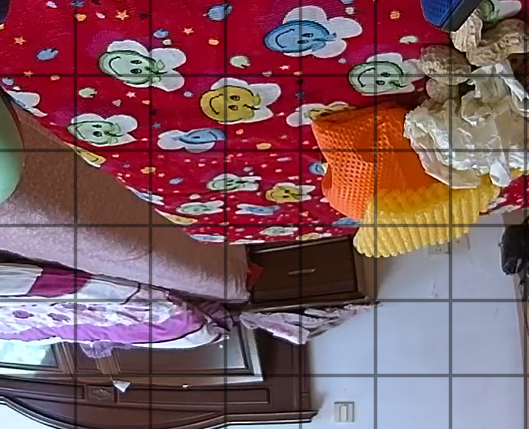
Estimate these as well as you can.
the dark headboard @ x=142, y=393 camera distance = 2.22 m
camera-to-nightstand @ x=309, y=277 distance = 1.81 m
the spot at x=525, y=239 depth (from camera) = 1.52 m
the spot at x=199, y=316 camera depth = 1.76 m
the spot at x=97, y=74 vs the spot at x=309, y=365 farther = the spot at x=309, y=365
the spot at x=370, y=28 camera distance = 0.19 m
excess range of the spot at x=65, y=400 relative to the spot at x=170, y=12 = 2.17 m
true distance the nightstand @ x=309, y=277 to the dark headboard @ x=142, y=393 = 1.06 m
